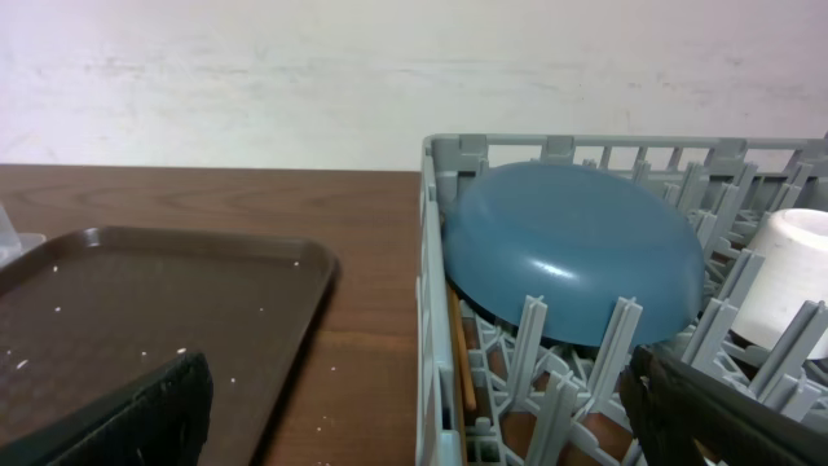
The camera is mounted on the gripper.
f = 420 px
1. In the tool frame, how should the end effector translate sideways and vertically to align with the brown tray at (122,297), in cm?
Left: 25.4 centimeters, down: 13.3 centimeters
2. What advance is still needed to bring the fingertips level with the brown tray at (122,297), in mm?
234 millimeters
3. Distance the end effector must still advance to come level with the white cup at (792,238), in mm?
174 millimeters
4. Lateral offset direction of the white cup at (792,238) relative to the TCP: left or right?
Right
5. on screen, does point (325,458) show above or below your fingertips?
Below
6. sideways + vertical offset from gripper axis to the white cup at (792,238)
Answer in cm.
Right: 24.7 centimeters, down: 4.5 centimeters
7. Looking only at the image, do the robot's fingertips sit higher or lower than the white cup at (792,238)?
Lower
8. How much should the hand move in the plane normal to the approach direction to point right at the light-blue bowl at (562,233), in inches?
Right: 3.9 inches, down: 1.8 inches
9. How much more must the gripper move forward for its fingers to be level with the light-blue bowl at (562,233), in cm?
18.1 centimeters
